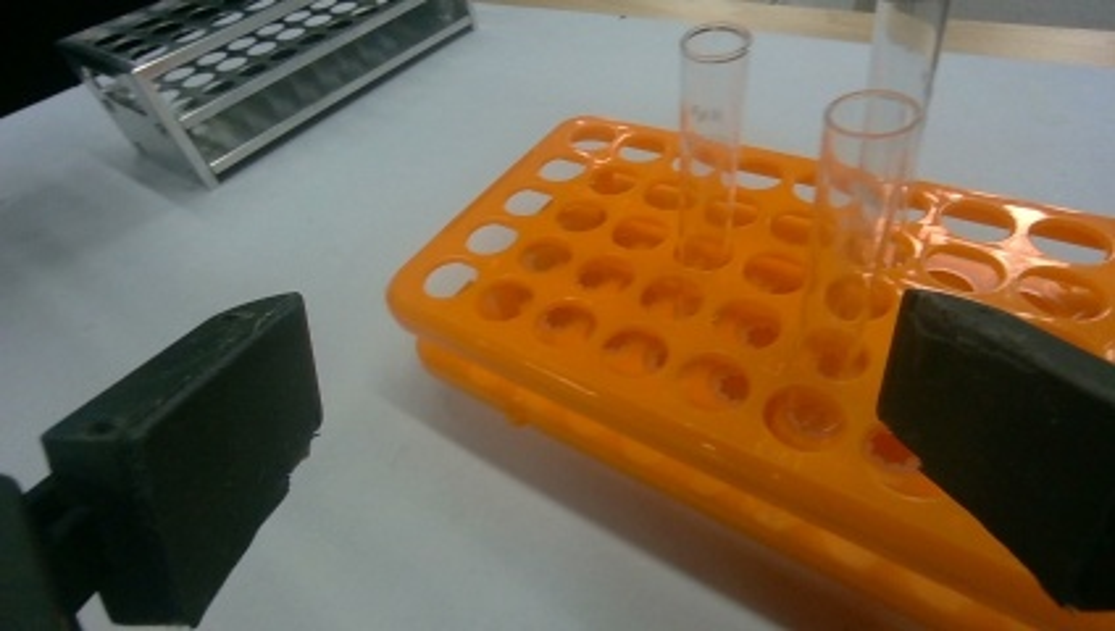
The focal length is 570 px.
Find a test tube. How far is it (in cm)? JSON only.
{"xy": [711, 138], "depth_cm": 14.1}
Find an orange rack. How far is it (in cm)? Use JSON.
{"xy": [616, 345], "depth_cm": 15.9}
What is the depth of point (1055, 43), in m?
0.36
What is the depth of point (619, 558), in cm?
16.5
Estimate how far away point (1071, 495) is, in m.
0.06
